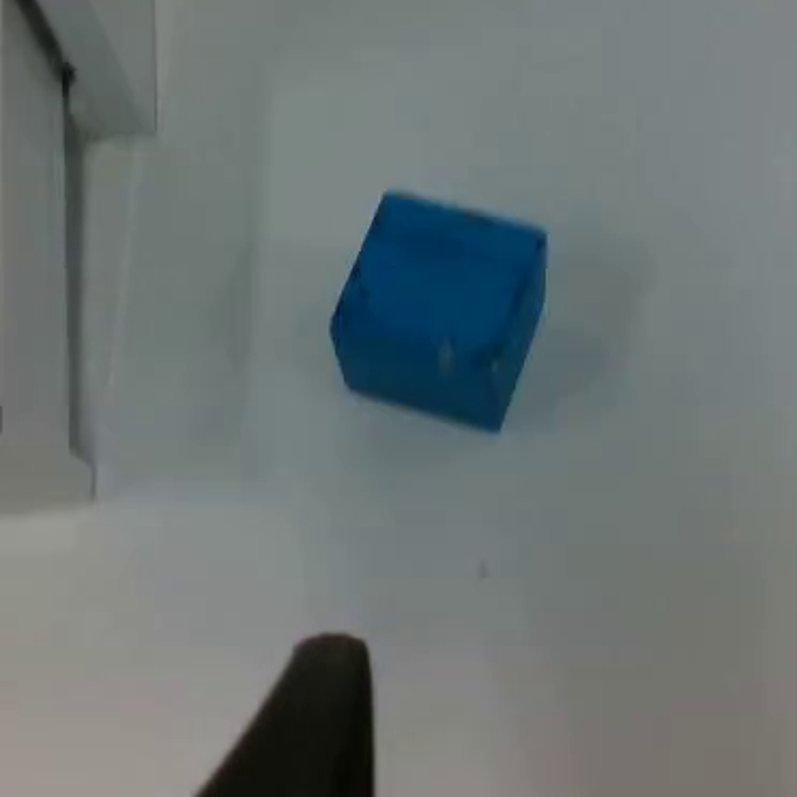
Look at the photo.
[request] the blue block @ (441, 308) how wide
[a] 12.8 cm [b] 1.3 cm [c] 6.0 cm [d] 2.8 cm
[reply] c
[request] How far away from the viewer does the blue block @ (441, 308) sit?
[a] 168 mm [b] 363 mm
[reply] b
